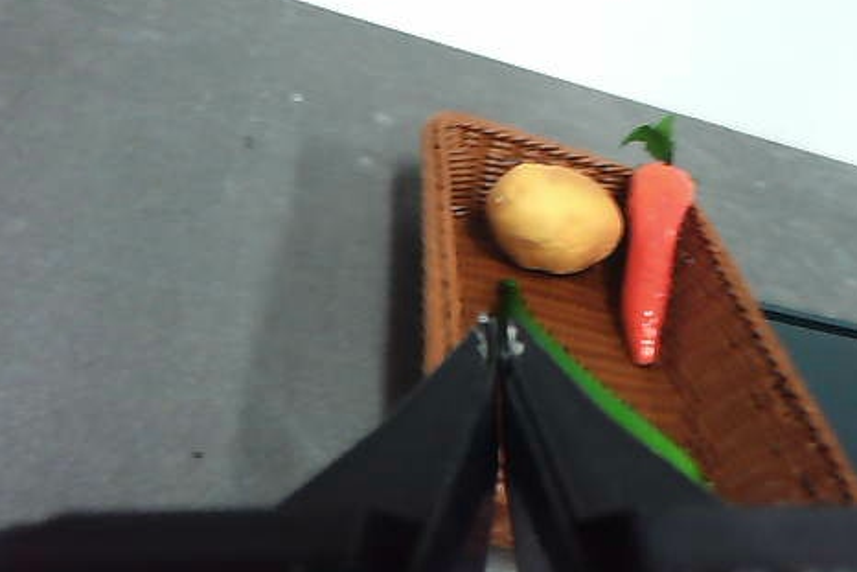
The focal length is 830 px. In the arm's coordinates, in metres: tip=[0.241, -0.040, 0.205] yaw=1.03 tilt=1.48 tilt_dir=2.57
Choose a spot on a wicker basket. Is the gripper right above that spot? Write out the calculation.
Wicker basket: pixel (447, 234)
Going straight down, the gripper lands: below the picture
Gap right in the picture ≈ 0.022 m
Gap up in the picture ≈ 0.250 m
Picture right, in the arm's axes = (cos(yaw), sin(yaw)) = (cos(1.03), sin(1.03)) = (0.515, 0.857)
Picture up, in the arm's axes = (-sin(yaw), cos(yaw)) = (-0.857, 0.515)
Move = gap right × picture right + gap up × picture up = 0.022 × (0.515, 0.857) + 0.250 × (-0.857, 0.515) = (-0.203, 0.148) m
Target = tip + move = (0.241, -0.040) + (-0.203, 0.148) = (0.038, 0.108) m
Distance to move = √((-0.203)² + 0.148²) = 0.251 m
Lined up (within 0.02 m)? 0.251 ≥ 0.02, so no
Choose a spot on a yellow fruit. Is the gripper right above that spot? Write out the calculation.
Yellow fruit: pixel (556, 219)
Going straight down, the gripper lands: below the picture
Gap right in the picture ≈ 0.080 m
Gap up in the picture ≈ 0.293 m
Picture right, in the arm's axes = (cos(yaw), sin(yaw)) = (cos(1.03), sin(1.03)) = (0.515, 0.857)
Picture up, in the arm's axes = (-sin(yaw), cos(yaw)) = (-0.857, 0.515)
Move = gap right × picture right + gap up × picture up = 0.080 × (0.515, 0.857) + 0.293 × (-0.857, 0.515) = (-0.210, 0.219) m
Target = tip + move = (0.241, -0.040) + (-0.210, 0.219) = (0.031, 0.179) m
Distance to move = √((-0.210)² + 0.219²) = 0.303 m
Lined up (within 0.02 m)? 0.303 ≥ 0.02, so no
